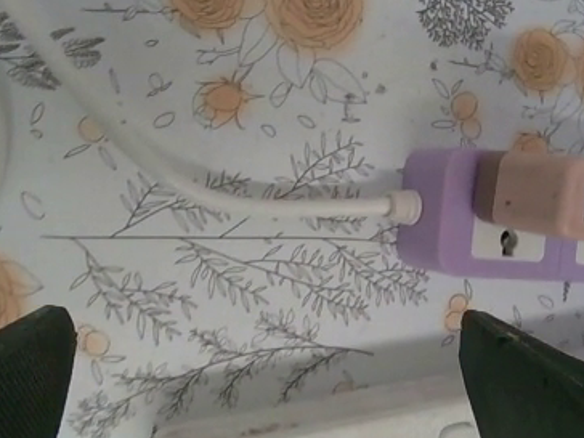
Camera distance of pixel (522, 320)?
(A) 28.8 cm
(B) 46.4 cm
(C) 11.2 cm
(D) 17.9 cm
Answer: A
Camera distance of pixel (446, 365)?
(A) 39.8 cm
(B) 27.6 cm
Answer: B
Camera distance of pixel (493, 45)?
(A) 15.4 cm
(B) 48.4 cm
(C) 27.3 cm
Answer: C
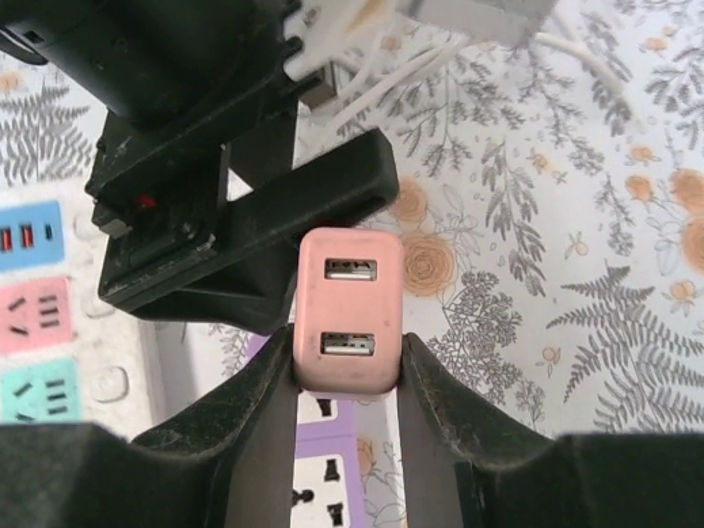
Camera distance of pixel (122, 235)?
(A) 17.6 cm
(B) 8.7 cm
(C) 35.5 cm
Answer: A
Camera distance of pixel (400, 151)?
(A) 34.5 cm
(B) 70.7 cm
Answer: A
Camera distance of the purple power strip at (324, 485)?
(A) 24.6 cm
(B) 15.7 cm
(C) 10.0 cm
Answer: A
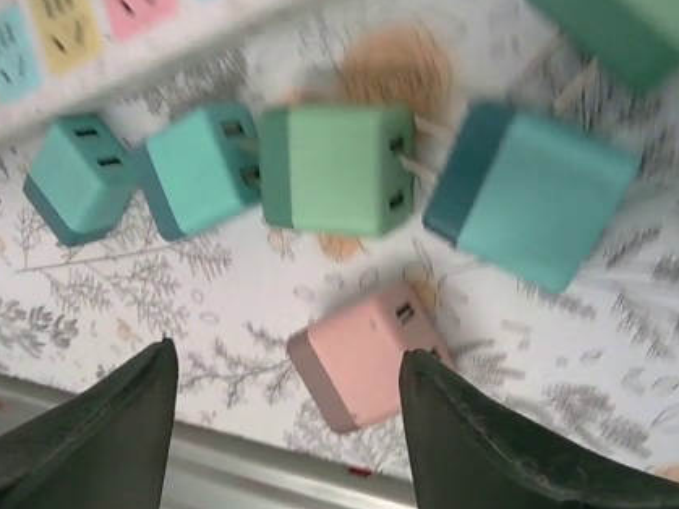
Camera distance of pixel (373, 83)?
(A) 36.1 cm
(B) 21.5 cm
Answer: B
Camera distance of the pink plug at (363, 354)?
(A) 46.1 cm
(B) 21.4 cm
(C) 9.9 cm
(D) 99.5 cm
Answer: B
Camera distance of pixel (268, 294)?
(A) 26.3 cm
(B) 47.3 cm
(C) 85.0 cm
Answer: A
